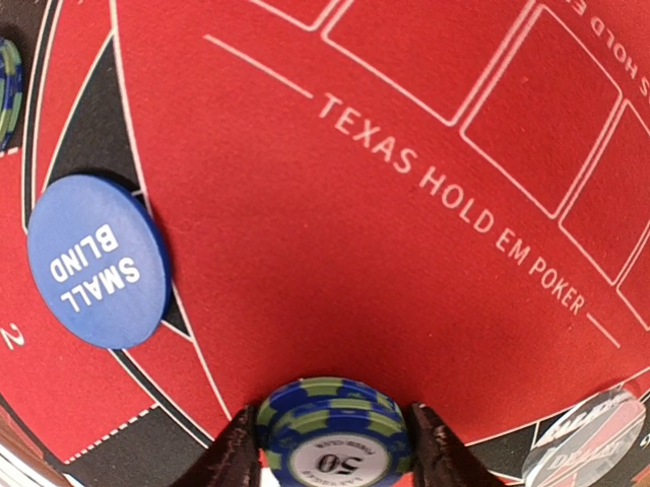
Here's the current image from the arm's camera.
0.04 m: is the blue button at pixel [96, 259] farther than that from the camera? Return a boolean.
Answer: True
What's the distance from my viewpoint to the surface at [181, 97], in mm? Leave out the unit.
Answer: 68
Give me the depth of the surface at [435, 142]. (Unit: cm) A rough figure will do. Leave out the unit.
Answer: 7
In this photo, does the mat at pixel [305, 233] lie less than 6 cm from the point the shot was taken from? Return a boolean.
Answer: False
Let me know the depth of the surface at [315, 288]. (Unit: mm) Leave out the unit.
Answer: 80
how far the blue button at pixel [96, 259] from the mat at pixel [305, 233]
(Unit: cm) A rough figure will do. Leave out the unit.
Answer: 5
